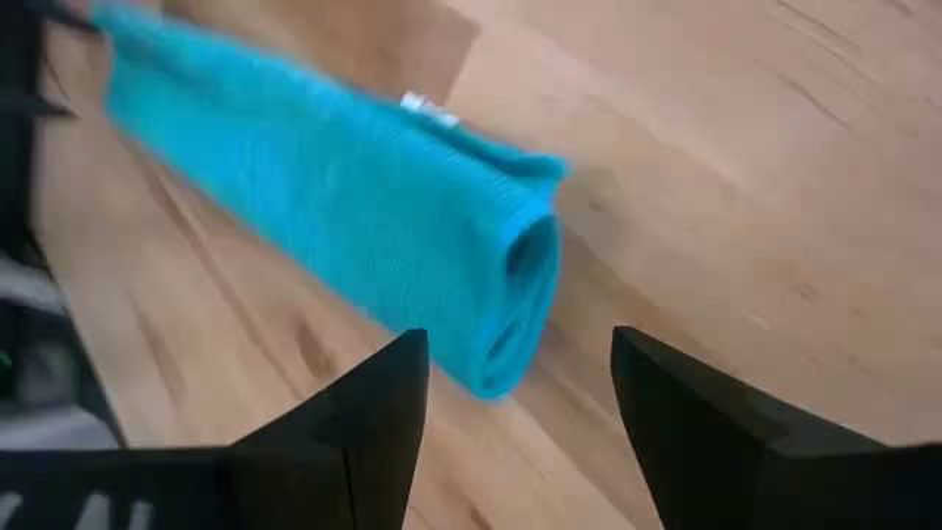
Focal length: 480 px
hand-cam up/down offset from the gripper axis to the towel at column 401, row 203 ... Up: 2.1 cm
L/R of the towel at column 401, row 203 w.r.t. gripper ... Left
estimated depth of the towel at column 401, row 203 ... 15.3 cm
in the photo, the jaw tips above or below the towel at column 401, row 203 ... Below
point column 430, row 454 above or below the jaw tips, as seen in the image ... Below
